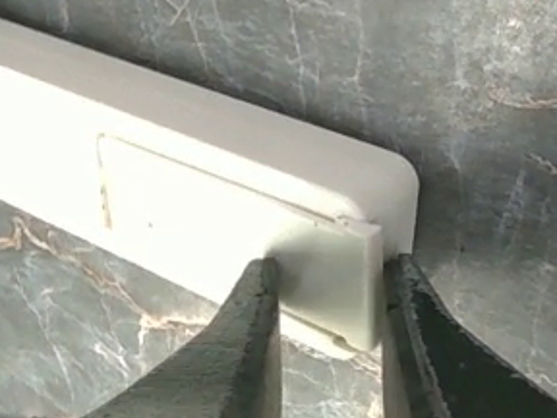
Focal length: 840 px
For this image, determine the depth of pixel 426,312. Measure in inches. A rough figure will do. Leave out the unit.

4

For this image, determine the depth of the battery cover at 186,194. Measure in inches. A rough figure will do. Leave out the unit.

6

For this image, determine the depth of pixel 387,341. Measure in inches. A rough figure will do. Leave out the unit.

4

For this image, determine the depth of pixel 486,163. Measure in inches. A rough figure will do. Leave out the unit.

5

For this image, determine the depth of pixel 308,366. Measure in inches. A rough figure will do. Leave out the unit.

7

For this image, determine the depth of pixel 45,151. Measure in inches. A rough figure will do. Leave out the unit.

7

